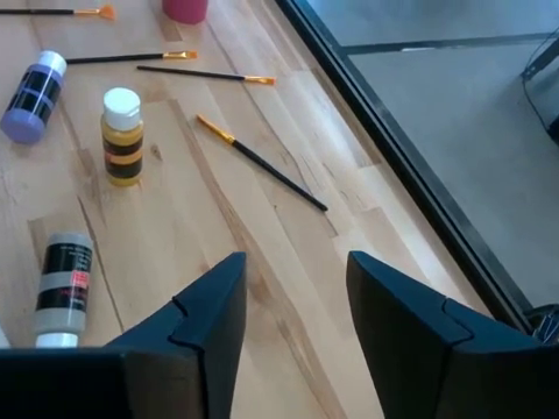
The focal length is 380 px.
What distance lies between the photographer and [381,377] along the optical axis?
0.09 metres

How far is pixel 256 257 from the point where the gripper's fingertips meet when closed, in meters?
0.26

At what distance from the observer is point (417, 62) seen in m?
2.27

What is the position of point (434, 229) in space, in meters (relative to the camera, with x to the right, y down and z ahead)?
(0.186, 0.024, 0.459)

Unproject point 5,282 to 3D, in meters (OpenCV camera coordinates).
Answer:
(-0.214, 0.057, 0.288)

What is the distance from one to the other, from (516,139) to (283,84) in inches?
85.07

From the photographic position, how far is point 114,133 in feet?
0.98

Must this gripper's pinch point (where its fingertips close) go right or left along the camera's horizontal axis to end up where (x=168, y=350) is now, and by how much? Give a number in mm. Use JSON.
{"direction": "left", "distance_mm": 24}

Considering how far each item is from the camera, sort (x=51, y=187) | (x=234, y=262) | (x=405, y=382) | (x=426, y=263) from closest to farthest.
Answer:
(x=405, y=382) → (x=234, y=262) → (x=51, y=187) → (x=426, y=263)

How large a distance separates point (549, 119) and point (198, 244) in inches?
108.17

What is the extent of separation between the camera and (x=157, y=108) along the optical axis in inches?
16.52

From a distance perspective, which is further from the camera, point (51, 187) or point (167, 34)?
point (167, 34)

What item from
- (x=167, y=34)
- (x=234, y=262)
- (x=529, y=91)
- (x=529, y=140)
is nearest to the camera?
(x=234, y=262)

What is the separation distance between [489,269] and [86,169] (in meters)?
0.45

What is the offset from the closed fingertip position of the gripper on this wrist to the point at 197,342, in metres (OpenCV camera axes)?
(-0.021, 0.003, -0.050)

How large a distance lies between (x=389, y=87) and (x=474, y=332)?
2.17 meters

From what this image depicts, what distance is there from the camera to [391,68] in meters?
2.15

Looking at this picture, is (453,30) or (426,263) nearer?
(426,263)

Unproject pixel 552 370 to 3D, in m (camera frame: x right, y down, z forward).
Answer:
(0.029, 0.017, 0.041)

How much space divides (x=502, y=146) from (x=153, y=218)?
2.23 meters

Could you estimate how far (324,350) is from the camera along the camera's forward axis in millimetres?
344

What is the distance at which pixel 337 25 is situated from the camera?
7.245ft

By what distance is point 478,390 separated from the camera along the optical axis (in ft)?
0.17

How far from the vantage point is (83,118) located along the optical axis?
0.38m

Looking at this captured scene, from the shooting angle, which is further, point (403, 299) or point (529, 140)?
point (529, 140)

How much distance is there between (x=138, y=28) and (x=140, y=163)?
0.23 meters

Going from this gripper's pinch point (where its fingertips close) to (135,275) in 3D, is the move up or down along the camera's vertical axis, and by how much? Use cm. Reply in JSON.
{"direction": "down", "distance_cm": 3.9}
